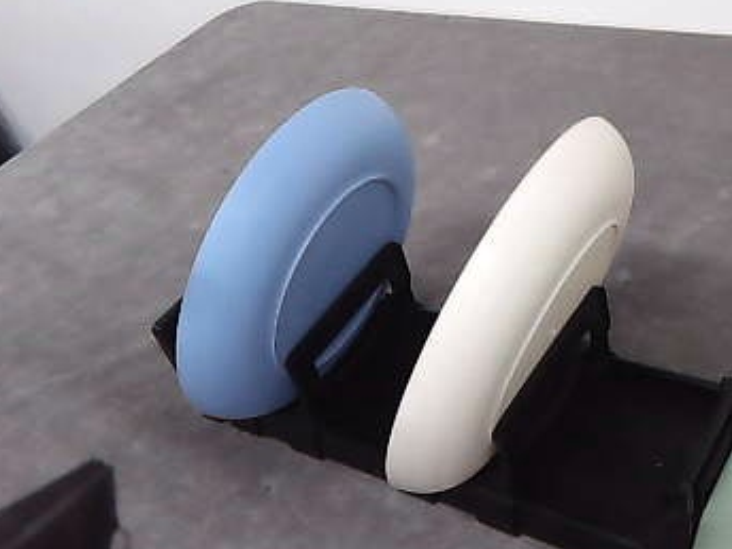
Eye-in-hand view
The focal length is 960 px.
[request] Which one is farther, camera-wise: the spot at pixel 375,473 or the spot at pixel 486,43? Reply in plain English.
[reply] Of the spot at pixel 375,473 and the spot at pixel 486,43, the more remote from the camera is the spot at pixel 486,43.
[request] From where this photo was taken, how far away is the spot at pixel 167,279? Reply in plain English.
[reply] From the look of it, the spot at pixel 167,279 is 0.748 metres from the camera.
[request] Which of the spot at pixel 339,286 and the spot at pixel 15,9 is at the front, depth-wise? Reply in plain English.
[reply] Of the spot at pixel 339,286 and the spot at pixel 15,9, the shallower in depth is the spot at pixel 339,286.
[request] What's the depth of the spot at pixel 192,179 in this frame? Reply in plain English.
[reply] The spot at pixel 192,179 lies at roughly 0.853 metres from the camera.
[request] What depth does the camera see the spot at pixel 309,537 at? Reply in plain English.
[reply] The spot at pixel 309,537 has a depth from the camera of 0.519 metres.
[request] Estimate how far the spot at pixel 339,286 lies from the spot at pixel 486,43 in the physical scene. Reply in plain English.
[reply] A straight line from the spot at pixel 486,43 to the spot at pixel 339,286 would be 0.434 metres long.
[request] Next, the distance between the spot at pixel 192,179 and the spot at pixel 15,9. Reply in plain English.
[reply] The real-world distance between the spot at pixel 192,179 and the spot at pixel 15,9 is approximately 0.835 metres.
